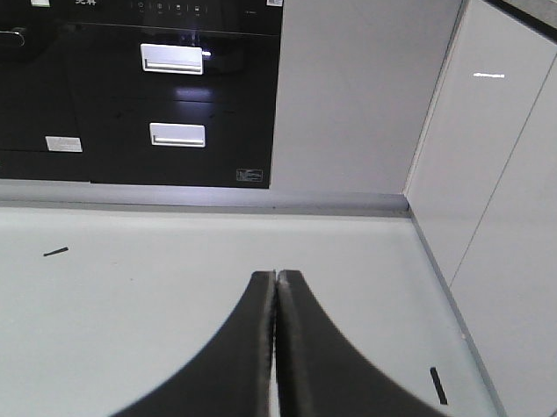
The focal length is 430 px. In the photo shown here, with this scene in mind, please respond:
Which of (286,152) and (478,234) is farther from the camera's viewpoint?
(286,152)

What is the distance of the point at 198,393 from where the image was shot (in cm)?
6.4

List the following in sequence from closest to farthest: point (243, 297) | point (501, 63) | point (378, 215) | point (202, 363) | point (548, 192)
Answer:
point (202, 363), point (243, 297), point (548, 192), point (501, 63), point (378, 215)

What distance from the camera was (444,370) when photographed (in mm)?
1115

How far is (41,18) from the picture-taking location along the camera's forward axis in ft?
3.65

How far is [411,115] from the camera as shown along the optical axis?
1.35 meters

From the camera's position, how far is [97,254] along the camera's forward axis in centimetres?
134.7

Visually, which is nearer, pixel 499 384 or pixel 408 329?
pixel 499 384

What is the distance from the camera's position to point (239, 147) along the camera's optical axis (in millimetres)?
1396

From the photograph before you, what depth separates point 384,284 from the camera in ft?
4.36

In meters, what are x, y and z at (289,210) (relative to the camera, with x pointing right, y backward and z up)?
(0.041, -1.581, -0.007)

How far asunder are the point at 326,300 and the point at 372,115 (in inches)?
22.93

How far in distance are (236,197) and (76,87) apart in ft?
1.98

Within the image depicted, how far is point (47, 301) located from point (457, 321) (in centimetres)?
113.0

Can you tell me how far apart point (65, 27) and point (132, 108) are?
0.875 feet

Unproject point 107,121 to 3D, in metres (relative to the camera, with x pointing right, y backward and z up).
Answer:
(-0.517, -1.313, 0.264)

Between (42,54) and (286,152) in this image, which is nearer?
(42,54)

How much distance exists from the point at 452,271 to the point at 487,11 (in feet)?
2.19

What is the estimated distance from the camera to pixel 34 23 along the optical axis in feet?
3.68

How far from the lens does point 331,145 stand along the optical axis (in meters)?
1.41

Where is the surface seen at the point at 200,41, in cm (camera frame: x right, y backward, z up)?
(-21.2, -117.3, 45.6)

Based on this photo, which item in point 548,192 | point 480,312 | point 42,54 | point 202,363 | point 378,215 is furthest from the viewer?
point 378,215

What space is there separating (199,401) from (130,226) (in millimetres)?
1479
